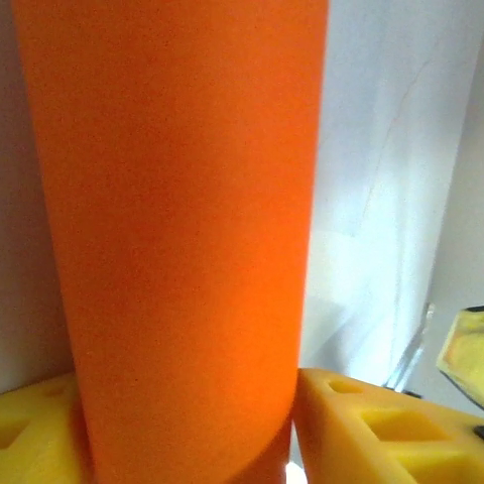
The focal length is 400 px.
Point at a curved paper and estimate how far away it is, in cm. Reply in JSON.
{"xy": [179, 232], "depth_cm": 5.9}
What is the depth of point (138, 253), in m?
0.060
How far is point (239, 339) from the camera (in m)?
0.068
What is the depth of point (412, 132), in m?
0.282
